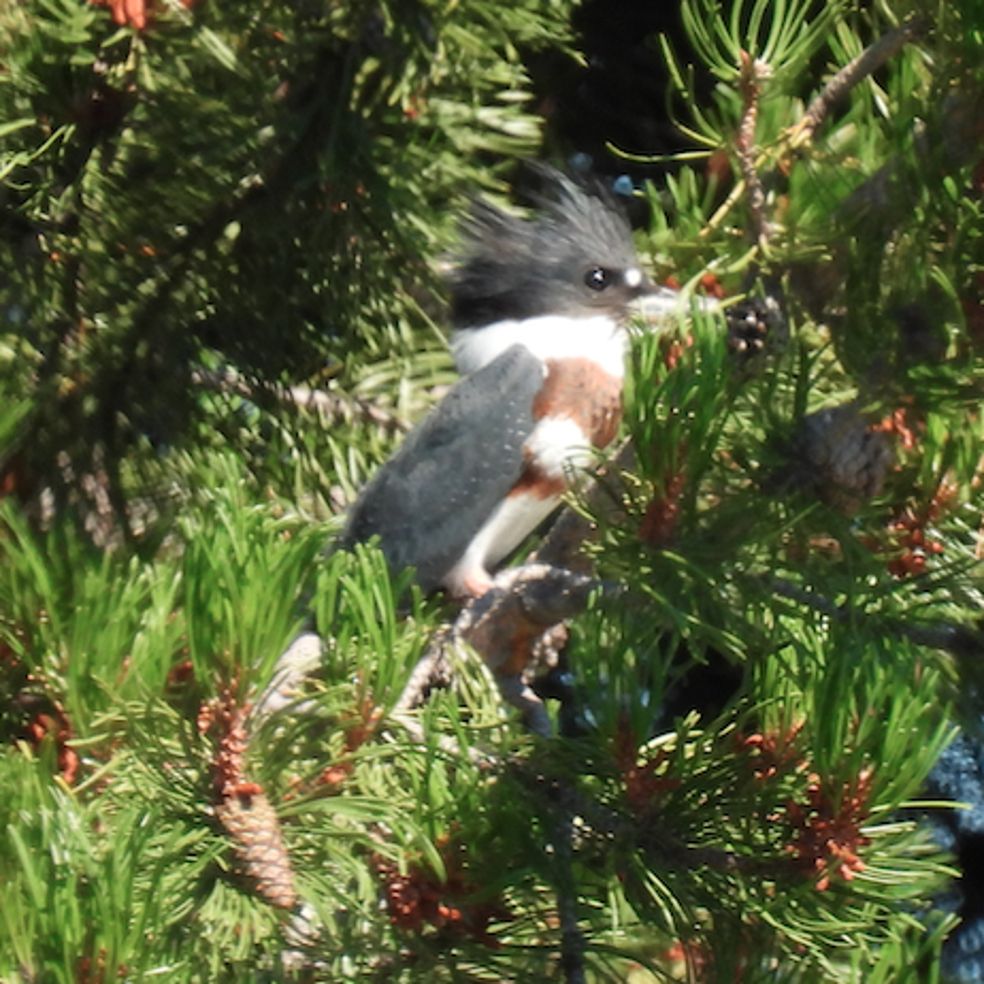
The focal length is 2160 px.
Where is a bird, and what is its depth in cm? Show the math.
Location: (514, 388)
Edges: (420, 584), (608, 192)
Size in the image = sqrt((608 - 420)^2 + (584 - 192)^2) = 435 px
Actual size ≈ 20.0 cm
Distance from the camera = focal length * actual size / size in the image = 2160 * 20.0 / 435 = 99.3 cm
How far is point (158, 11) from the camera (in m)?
0.791
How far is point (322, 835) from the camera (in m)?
0.647
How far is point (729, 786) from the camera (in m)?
0.682
